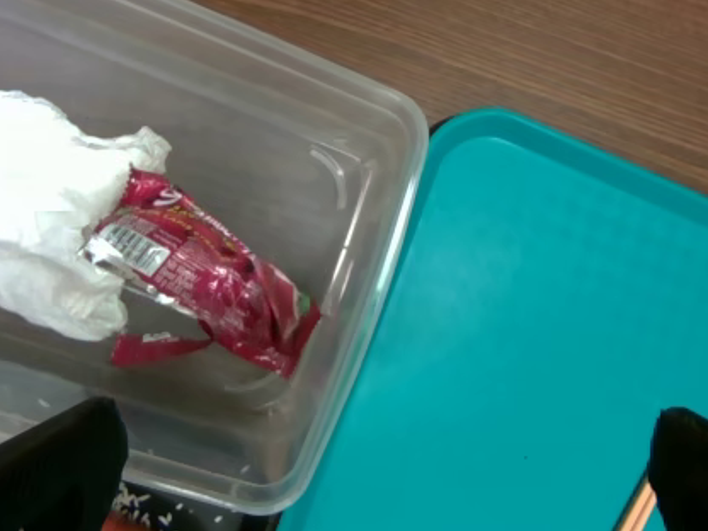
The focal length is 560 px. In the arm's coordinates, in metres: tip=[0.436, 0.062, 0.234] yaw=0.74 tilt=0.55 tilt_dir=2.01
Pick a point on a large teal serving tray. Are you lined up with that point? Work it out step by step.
Large teal serving tray: pixel (601, 302)
Where the gripper would land: (317, 316)
Gap right in the picture ≈ 0.182 m
Gap up in the picture ≈ 0.007 m
Picture right, in the arm's axes = (cos(yaw), sin(yaw)) = (cos(0.74), sin(0.74)) = (0.738, 0.674)
Picture up, in the arm's axes = (-sin(yaw), cos(yaw)) = (-0.674, 0.738)
Move = gap right × picture right + gap up × picture up = 0.182 × (0.738, 0.674) + 0.007 × (-0.674, 0.738) = (0.130, 0.128) m
Target = tip + move = (0.436, 0.062) + (0.130, 0.128) = (0.566, 0.190) m
Length of the move = √(0.130² + 0.128²) = 0.182 m
Lined up (within 0.02 m)? 0.182 ≥ 0.02, so no
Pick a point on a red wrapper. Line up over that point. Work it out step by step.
Red wrapper: pixel (159, 239)
Where the gripper would land: (317, 316)
Gap right in the picture ≈ -0.075 m
Gap up in the picture ≈ 0.040 m
Picture right, in the arm's axes = (cos(yaw), sin(yaw)) = (cos(0.74), sin(0.74)) = (0.738, 0.674)
Picture up, in the arm's axes = (-sin(yaw), cos(yaw)) = (-0.674, 0.738)
Move = gap right × picture right + gap up × picture up = -0.075 × (0.738, 0.674) + 0.040 × (-0.674, 0.738) = (-0.082, -0.021) m
Target = tip + move = (0.436, 0.062) + (-0.082, -0.021) = (0.354, 0.041) m
Length of the move = √((-0.082)² + (-0.021)²) = 0.085 m
Lined up before moving (within 0.02 m)? 0.085 ≥ 0.02, so no
